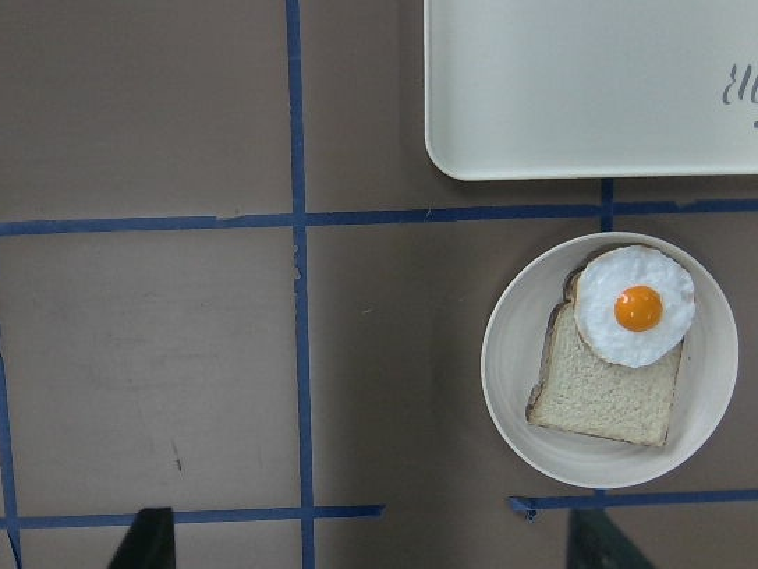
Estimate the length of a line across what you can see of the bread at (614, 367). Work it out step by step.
Physical size ≈ 10.6 cm
Edge pixels: (544, 349), (674, 383)
Size in pixels = sqrt((674 - 544)^2 + (383 - 349)^2) = 134 px
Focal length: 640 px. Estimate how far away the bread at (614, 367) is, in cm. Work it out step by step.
Depth = focal length * physical size / size in pixels = 640 * 10.6 / 134 = 50.6 cm
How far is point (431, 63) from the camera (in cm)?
49.2
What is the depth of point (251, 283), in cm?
51.2
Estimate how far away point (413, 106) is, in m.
0.498
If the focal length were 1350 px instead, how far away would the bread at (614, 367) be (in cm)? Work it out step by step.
Depth = focal length * physical size / size in pixels = 1350 * 10.6 / 134 = 106.8 cm
